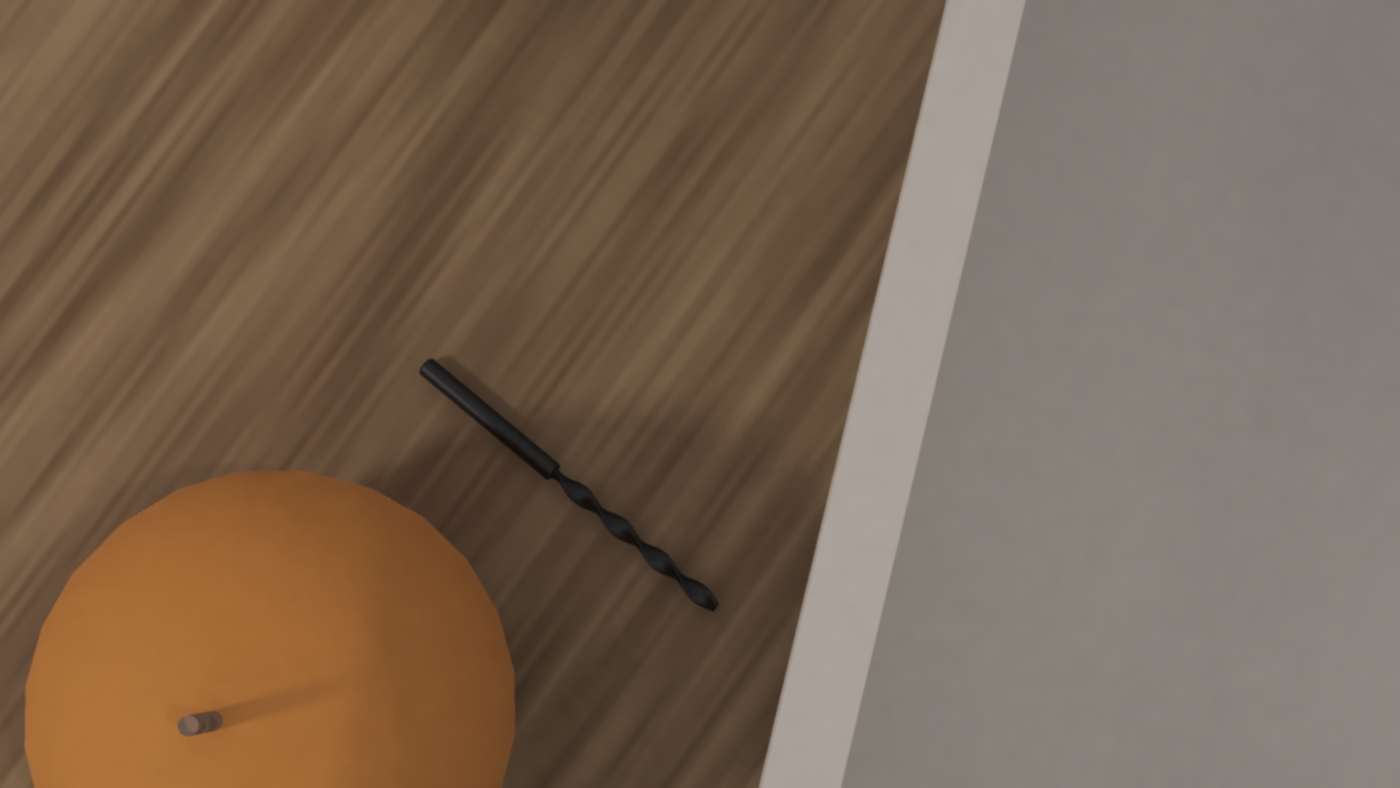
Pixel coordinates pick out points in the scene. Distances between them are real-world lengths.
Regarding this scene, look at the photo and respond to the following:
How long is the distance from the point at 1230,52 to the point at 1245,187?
21mm

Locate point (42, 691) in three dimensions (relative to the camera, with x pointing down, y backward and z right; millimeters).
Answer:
(38, -261, -84)

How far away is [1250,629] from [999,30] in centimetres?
18.0

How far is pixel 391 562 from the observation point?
10.39 inches

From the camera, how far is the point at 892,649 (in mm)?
304

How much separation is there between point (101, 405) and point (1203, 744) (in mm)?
175

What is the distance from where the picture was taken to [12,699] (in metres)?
0.313

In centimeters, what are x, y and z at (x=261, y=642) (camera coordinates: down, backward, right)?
(3.1, -25.2, -5.4)

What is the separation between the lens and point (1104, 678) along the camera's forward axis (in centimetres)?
30.2

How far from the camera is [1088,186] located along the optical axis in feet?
1.016

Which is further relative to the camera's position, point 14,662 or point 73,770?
point 14,662

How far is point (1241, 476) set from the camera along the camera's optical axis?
0.304 m

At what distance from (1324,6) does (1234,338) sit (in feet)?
0.174

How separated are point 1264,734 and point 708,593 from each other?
8.5 cm

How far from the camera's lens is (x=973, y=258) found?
0.309 meters

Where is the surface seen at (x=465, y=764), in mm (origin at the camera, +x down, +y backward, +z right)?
(48, -264, -30)

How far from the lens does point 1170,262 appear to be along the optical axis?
1.010 feet

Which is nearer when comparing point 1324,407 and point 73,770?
point 73,770

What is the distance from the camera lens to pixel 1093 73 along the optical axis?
311 millimetres

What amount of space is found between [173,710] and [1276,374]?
0.166 m
